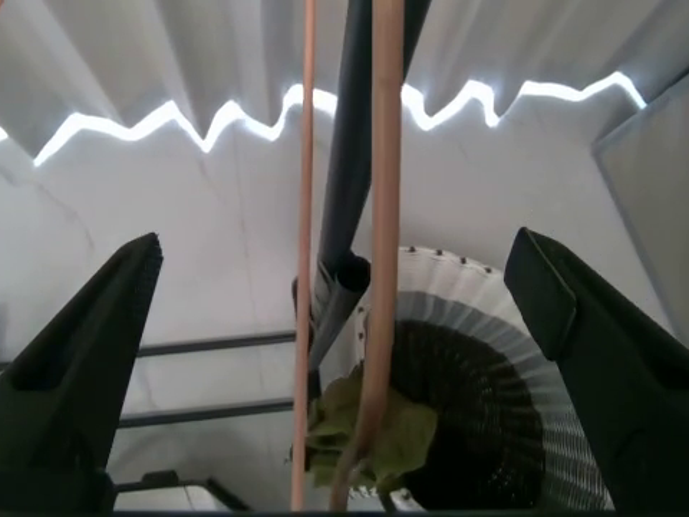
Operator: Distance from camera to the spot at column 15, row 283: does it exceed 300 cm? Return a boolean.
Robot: false
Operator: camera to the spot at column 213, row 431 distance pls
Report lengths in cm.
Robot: roughly 96.2 cm
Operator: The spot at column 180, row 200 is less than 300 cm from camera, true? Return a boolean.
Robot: true
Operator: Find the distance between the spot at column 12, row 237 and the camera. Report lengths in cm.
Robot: roughly 105.2 cm
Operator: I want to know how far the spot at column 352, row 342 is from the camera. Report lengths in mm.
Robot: roughly 612 mm
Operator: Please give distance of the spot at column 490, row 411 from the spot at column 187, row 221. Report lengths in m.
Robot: roughly 0.792 m
